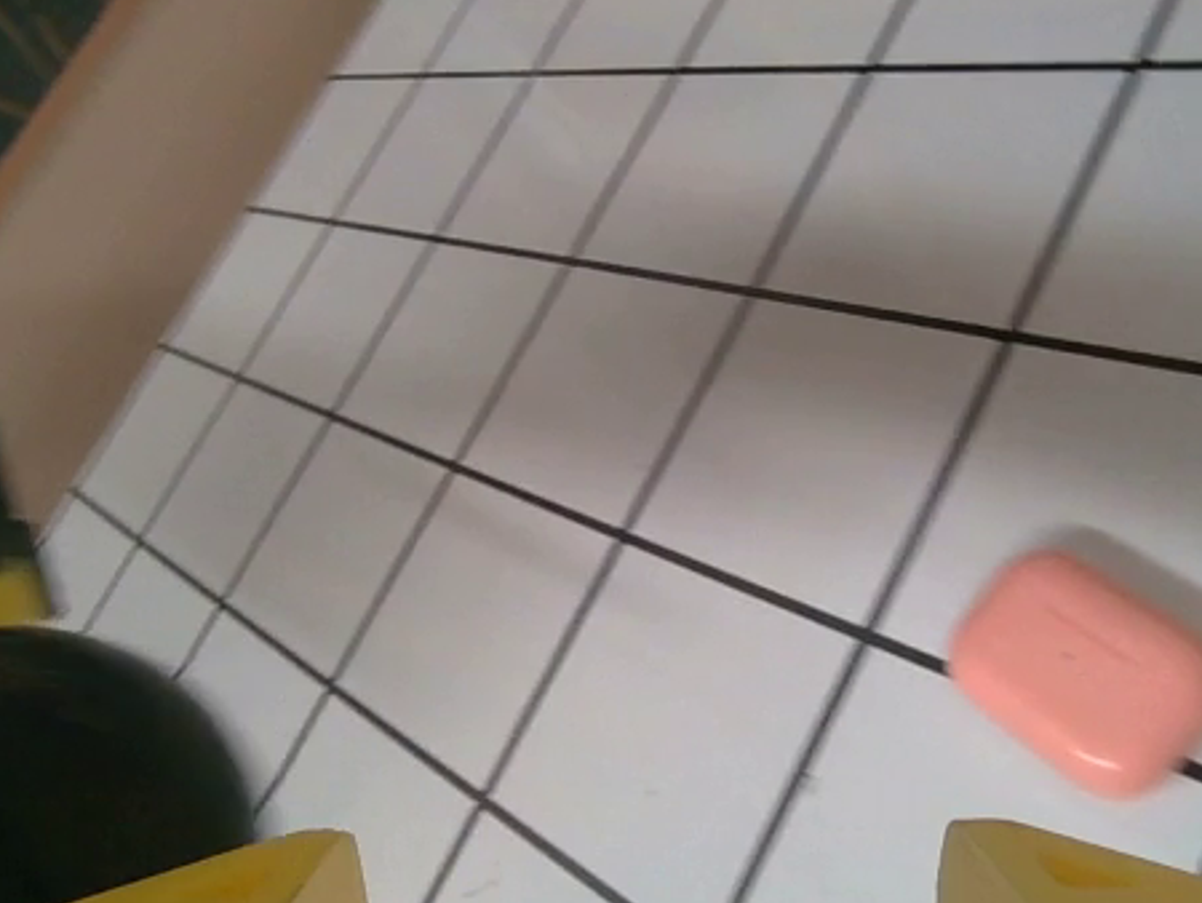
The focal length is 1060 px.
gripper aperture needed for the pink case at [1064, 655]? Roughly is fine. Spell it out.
Six centimetres.
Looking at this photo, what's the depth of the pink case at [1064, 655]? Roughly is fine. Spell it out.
Twenty-five centimetres.
